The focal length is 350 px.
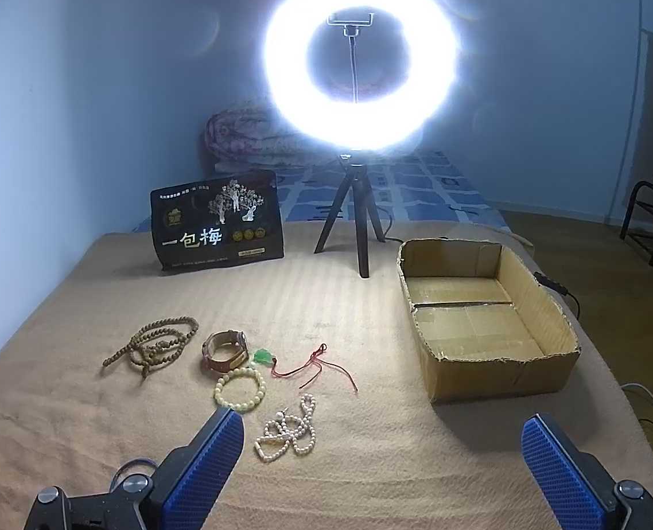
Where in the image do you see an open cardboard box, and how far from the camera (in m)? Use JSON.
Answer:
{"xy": [492, 371], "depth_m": 0.291}

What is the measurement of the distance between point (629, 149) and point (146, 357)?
2.425 m

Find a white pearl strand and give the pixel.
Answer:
[288, 431]

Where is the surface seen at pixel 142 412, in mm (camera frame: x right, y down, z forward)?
(-215, 155, 336)

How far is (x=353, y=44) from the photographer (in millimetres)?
442

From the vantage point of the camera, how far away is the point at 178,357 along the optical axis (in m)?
0.413

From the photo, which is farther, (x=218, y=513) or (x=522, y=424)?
(x=522, y=424)

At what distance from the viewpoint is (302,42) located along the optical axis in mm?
462

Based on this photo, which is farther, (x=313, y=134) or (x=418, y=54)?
(x=313, y=134)

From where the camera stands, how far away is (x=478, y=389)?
30.7 cm

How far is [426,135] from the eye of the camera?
67.09 inches

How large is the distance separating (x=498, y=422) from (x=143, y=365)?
16.58 inches

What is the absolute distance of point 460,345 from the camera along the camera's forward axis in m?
0.390

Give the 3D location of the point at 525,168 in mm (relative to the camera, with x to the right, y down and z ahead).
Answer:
(1071, -573, 1690)

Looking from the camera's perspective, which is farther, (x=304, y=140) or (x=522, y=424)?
(x=304, y=140)

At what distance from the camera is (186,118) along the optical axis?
116.1 centimetres

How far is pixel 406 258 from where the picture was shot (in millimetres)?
523

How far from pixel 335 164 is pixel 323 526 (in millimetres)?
1231

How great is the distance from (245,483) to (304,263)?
0.397 metres
